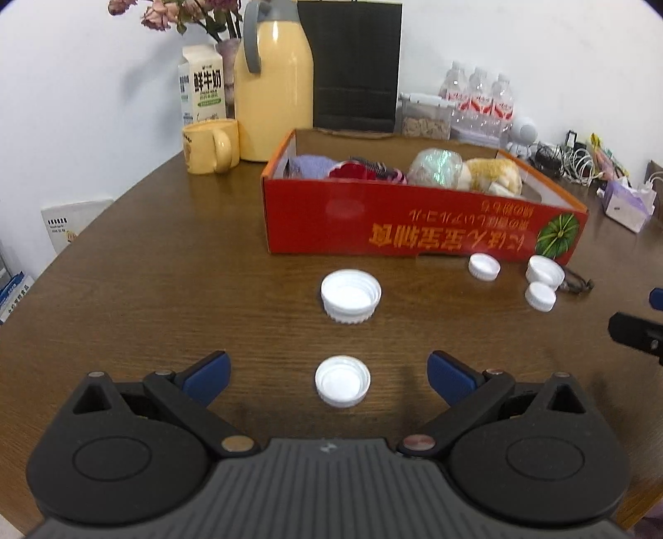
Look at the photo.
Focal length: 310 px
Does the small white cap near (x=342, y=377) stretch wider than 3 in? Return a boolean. False
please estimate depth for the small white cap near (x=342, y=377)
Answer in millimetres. Around 163 mm.
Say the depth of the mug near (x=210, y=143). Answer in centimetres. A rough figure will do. Around 42 cm.
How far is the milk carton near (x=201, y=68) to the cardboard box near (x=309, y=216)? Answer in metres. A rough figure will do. Around 0.46 m.
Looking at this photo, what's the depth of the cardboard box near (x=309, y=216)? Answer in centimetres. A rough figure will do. Around 25 cm.
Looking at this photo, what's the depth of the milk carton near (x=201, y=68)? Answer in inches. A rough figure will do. Around 18 in.
